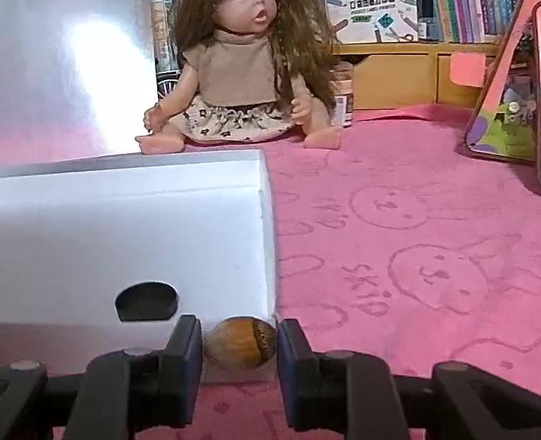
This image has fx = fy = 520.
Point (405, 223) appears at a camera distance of 0.366 metres.
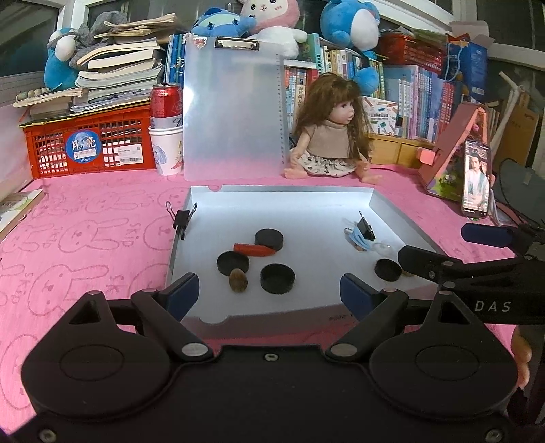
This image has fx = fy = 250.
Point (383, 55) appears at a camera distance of 0.621 metres.
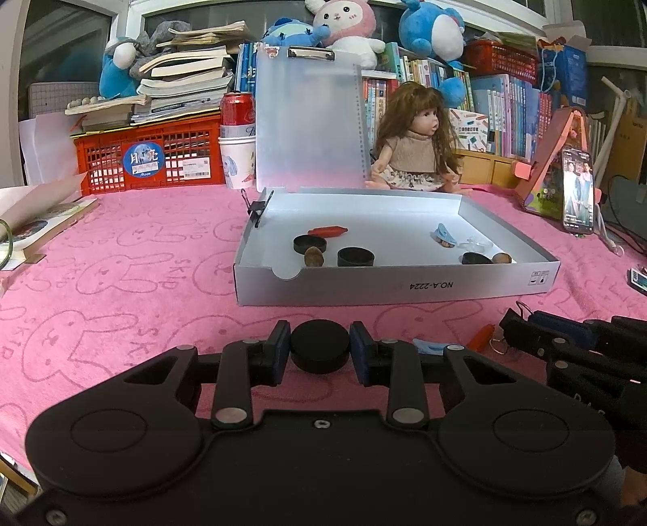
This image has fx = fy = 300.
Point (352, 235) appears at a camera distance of 0.342 metres.
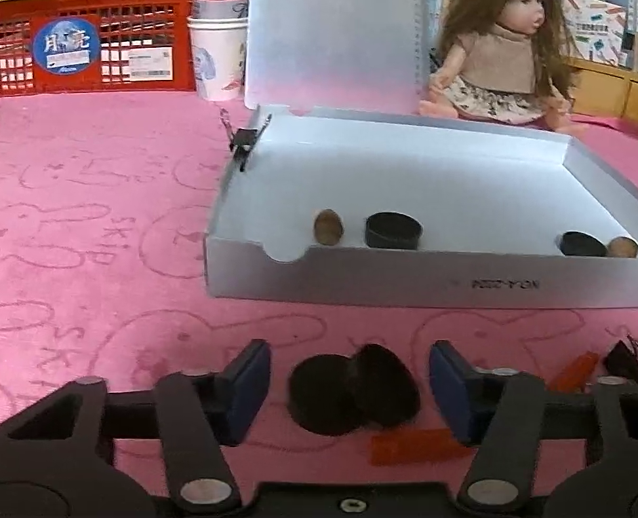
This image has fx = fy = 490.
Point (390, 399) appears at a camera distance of 0.175 metres.
